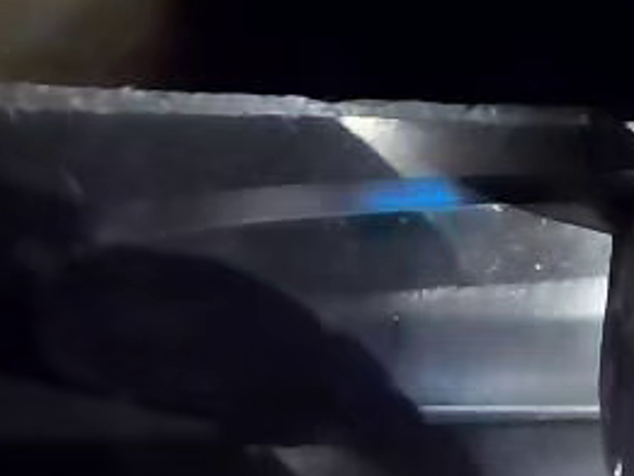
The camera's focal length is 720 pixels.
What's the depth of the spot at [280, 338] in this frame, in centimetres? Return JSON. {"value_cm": 13.1}
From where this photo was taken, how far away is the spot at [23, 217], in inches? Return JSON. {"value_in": 4.6}
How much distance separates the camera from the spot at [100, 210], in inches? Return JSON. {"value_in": 4.5}
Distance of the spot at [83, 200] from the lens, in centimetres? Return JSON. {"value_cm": 11.4}
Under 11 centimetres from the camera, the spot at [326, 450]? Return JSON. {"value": false}
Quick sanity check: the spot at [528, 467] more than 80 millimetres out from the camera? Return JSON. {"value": true}
